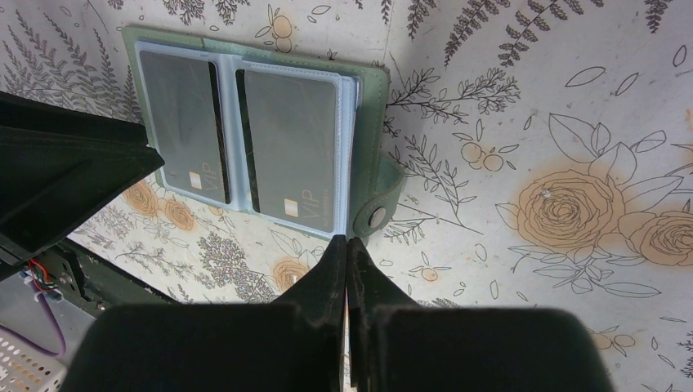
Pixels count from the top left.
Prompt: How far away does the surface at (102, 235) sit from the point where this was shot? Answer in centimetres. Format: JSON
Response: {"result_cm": 33.5}

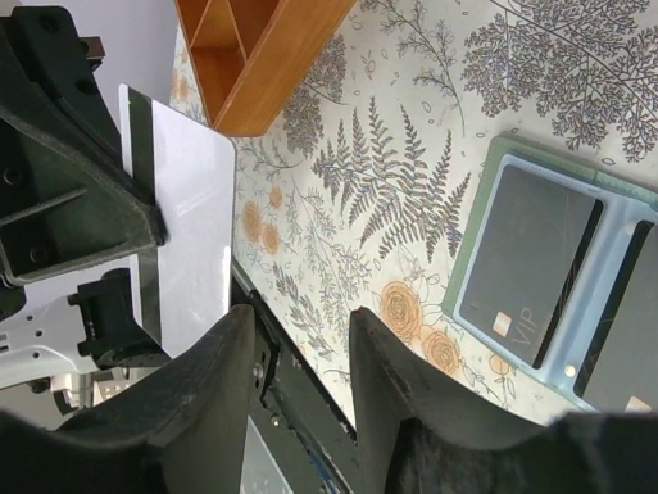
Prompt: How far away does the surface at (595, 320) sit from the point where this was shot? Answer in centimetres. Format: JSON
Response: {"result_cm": 24.1}

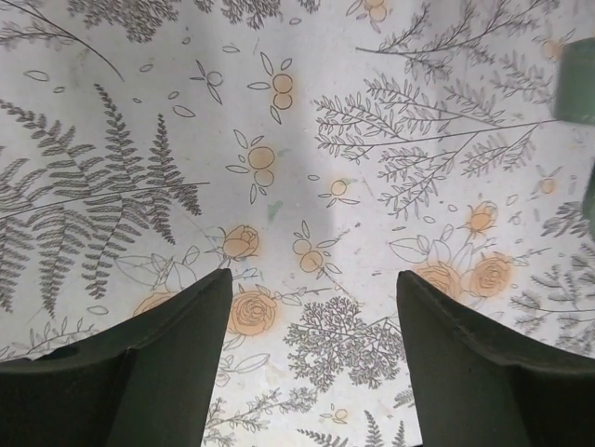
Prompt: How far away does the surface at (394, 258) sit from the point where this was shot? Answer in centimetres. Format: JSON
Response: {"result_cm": 22.5}

